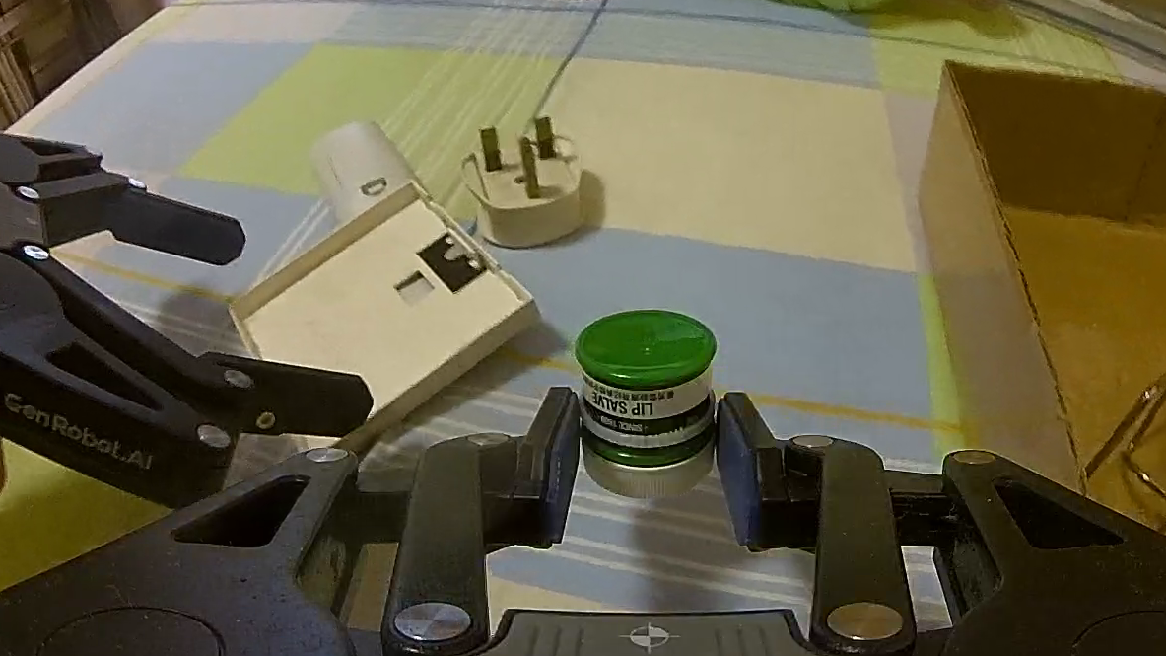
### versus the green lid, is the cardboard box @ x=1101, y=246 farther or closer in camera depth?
farther

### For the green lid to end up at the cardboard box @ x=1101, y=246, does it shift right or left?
right

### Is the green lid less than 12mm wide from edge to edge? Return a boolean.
false

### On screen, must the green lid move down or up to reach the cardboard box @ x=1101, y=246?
up

